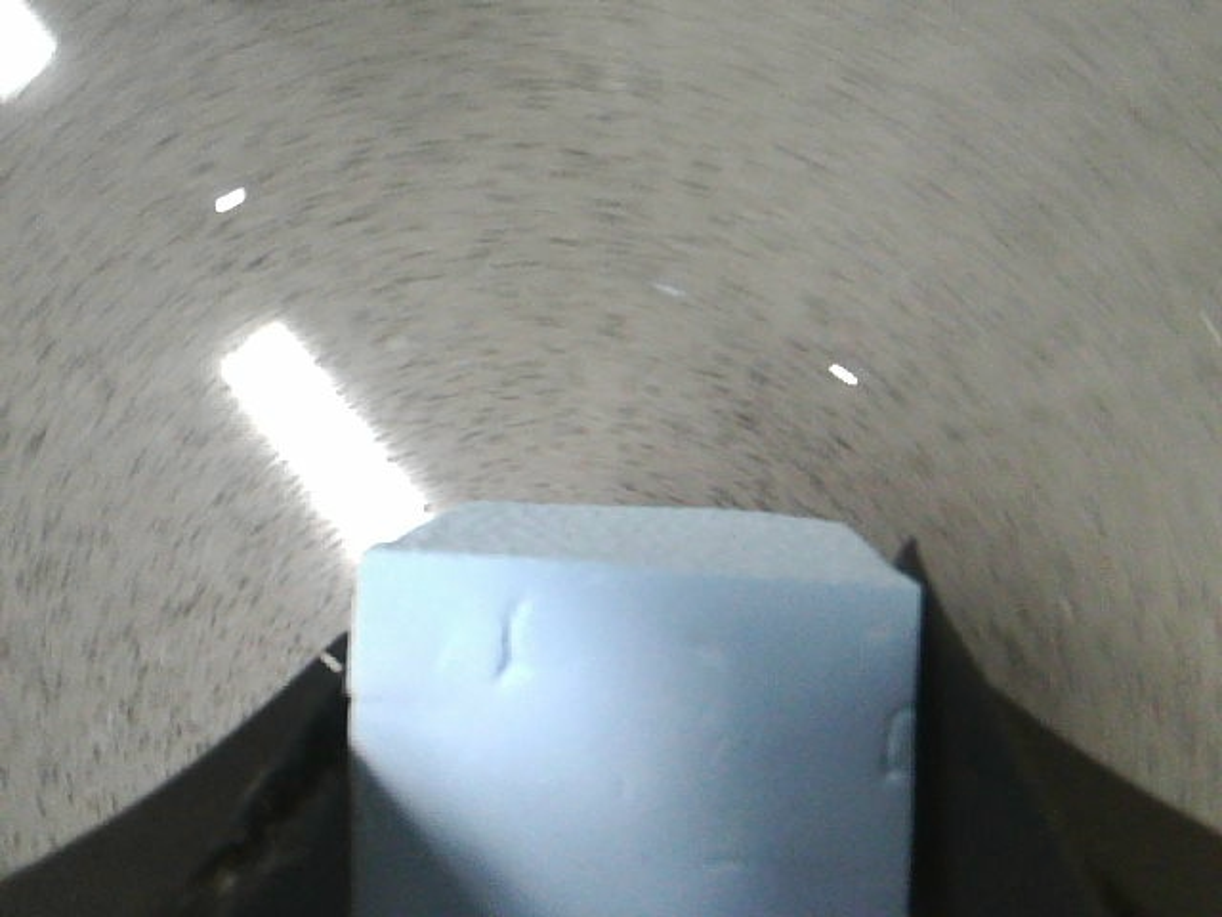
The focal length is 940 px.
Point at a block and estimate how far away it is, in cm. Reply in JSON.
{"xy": [625, 711], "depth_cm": 9.7}
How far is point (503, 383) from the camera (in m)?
0.258
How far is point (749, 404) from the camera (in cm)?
25.6
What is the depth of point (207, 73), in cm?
27.4
